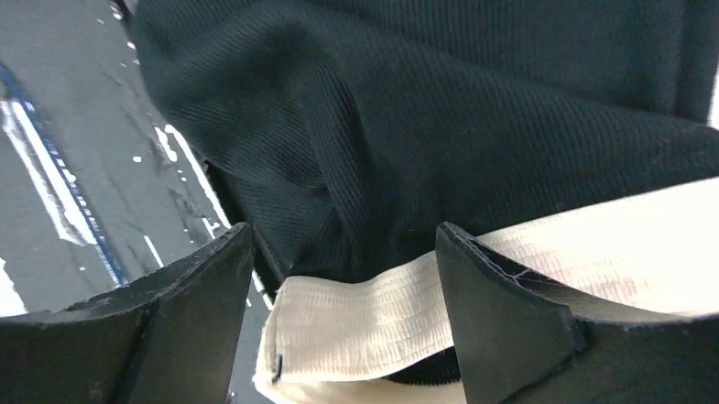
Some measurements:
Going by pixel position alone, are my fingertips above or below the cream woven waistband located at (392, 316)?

above

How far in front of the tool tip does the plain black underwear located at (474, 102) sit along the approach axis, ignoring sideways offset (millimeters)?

23 mm

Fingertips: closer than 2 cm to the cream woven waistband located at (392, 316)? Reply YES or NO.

NO

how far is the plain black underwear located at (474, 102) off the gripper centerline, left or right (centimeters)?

right by 4.4 cm

